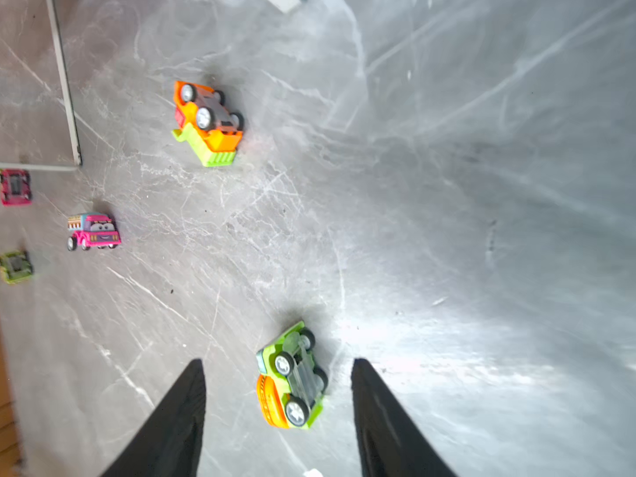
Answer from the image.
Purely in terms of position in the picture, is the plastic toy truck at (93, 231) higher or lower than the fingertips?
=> higher
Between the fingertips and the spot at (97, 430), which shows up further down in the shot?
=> the spot at (97, 430)
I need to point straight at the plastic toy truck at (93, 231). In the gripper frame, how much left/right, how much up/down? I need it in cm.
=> 16.5 cm left / 5.4 cm down
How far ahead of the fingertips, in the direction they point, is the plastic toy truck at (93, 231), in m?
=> 0.172 m
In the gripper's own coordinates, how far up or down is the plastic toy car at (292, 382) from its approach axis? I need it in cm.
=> 6.2 cm down
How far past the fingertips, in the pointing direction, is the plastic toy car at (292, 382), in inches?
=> 1.5 in
